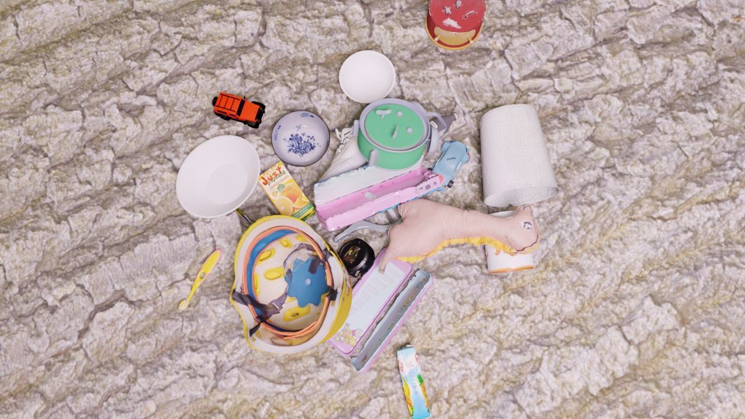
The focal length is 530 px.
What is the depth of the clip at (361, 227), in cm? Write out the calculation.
Endpoints: (334, 236), (400, 221)
Physical span ≈ 13.1 cm
Span in the image = sqrt((400 - 334)^2 + (236 - 221)^2) = 68 px
Distance from the camera = focal length * physical span / span in the image = 530 * 13.1 / 68 = 102.1 cm
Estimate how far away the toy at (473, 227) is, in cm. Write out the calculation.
Endpoints: (383, 252), (538, 231)
Physical span ≈ 27.5 cm
Span in the image = sqrt((538 - 383)^2 + (252 - 231)^2) = 156 px
Distance from the camera = focal length * physical span / span in the image = 530 * 27.5 / 156 = 93.4 cm
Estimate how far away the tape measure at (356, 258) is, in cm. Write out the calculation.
Endpoints: (343, 244), (369, 269)
Physical span ≈ 6.8 cm
Span in the image = sqrt((369 - 343)^2 + (269 - 244)^2) = 36 px
Distance from the camera = focal length * physical span / span in the image = 530 * 6.8 / 36 = 100.1 cm
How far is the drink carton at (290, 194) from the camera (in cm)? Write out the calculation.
Endpoints: (267, 169), (304, 221)
Physical span ≈ 12.2 cm
Span in the image = sqrt((304 - 267)^2 + (221 - 169)^2) = 64 px
Distance from the camera = focal length * physical span / span in the image = 530 * 12.2 / 64 = 101.0 cm
